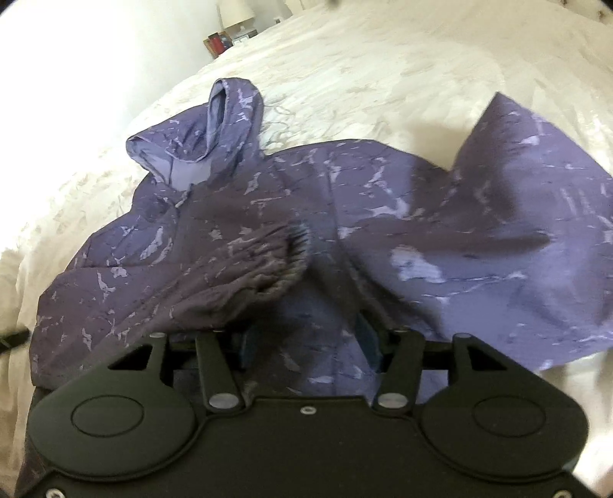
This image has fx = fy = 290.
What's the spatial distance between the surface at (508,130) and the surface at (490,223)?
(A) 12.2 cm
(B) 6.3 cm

B

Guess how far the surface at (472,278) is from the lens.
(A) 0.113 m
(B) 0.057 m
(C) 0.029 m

A

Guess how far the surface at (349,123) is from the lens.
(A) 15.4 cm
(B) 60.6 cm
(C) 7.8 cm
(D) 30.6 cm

D

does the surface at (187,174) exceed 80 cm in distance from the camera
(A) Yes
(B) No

B

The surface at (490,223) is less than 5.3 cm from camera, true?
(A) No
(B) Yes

A

